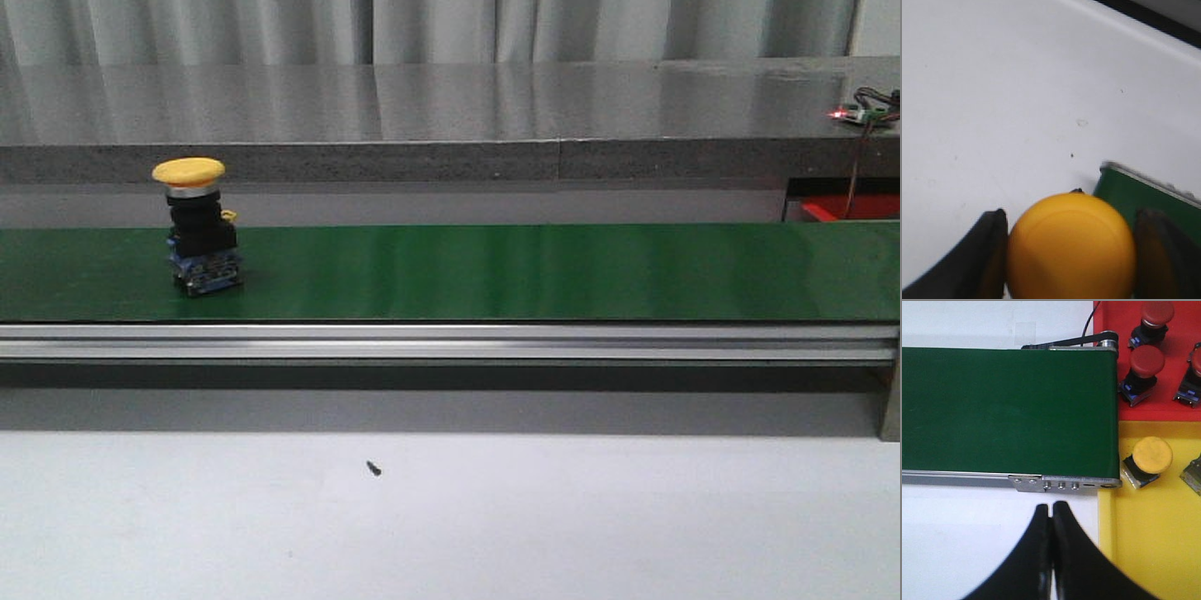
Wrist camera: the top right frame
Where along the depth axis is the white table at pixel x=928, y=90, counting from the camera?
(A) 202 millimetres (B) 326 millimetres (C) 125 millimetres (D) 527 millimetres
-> (B)
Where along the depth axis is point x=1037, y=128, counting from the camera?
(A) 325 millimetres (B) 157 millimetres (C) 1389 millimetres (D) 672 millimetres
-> (A)
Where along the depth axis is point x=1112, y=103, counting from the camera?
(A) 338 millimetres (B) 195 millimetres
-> (A)
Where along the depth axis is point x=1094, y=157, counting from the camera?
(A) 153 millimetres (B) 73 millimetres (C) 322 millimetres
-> (C)
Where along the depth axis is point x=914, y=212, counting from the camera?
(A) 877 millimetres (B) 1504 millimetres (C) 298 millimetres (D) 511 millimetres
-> (C)
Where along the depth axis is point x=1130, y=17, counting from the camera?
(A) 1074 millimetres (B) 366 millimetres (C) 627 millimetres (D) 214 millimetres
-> (B)
